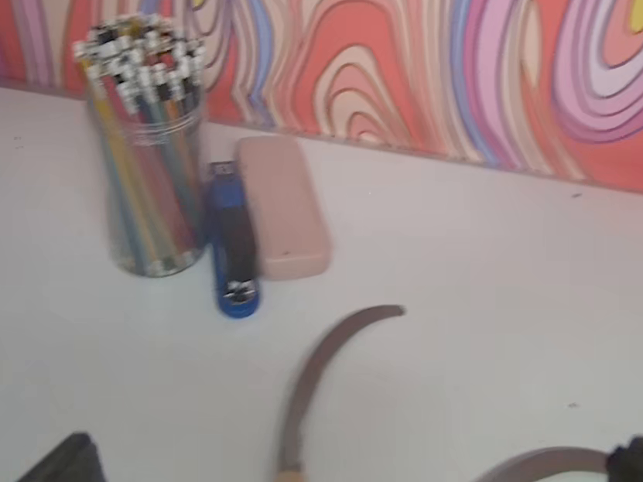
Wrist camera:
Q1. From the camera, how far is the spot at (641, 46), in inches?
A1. ~21.5 in

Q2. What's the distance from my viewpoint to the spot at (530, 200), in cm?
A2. ~59.5 cm

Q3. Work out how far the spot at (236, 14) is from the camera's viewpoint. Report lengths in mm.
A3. ~559 mm

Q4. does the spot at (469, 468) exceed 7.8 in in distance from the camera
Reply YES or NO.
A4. YES

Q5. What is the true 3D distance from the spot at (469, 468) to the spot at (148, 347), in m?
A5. ~0.252 m

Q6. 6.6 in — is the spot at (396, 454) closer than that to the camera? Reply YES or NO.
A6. NO

